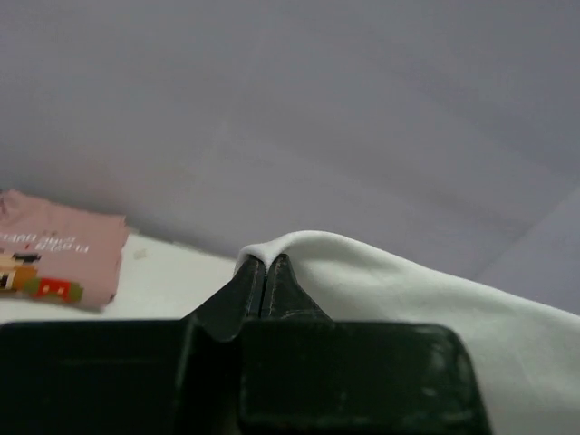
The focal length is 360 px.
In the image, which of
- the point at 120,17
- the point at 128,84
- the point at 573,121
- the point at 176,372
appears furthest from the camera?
the point at 573,121

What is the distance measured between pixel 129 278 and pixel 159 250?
0.327 ft

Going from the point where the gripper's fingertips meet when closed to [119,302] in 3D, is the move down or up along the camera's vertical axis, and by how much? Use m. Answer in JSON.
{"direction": "down", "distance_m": 0.124}

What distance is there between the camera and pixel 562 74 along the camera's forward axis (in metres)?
0.651

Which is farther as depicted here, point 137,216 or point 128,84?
point 137,216

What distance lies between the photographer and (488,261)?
980 mm

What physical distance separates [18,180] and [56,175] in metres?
0.077

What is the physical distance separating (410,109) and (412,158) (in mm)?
112

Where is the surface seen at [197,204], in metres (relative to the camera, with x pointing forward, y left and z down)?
(0.763, 0.184, -0.036)

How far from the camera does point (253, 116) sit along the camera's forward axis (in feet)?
2.134

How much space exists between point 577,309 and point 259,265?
0.935 meters

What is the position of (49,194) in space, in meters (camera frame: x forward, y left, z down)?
(0.712, 0.472, -0.054)

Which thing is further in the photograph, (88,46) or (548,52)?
(548,52)

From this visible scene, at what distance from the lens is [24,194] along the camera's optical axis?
2.304 ft

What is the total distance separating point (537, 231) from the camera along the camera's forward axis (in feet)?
2.952

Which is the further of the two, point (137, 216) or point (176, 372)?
point (137, 216)

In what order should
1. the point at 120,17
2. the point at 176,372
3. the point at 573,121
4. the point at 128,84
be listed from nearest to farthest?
the point at 176,372, the point at 120,17, the point at 128,84, the point at 573,121

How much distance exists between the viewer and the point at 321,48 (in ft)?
1.923

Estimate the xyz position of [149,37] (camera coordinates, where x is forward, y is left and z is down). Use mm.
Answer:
(551, 208, -287)

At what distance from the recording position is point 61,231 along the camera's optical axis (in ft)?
2.035

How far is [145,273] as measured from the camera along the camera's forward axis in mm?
683

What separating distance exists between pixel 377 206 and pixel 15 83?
2.365ft

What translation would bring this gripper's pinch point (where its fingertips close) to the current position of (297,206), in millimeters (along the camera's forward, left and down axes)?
(643, -38, -50)

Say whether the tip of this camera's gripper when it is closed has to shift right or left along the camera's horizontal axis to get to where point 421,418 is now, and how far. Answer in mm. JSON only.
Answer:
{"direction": "right", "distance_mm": 17}

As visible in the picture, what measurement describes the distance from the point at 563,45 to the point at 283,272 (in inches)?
30.29

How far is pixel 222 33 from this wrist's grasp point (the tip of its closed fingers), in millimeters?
522

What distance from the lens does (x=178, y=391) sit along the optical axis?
3.8 centimetres
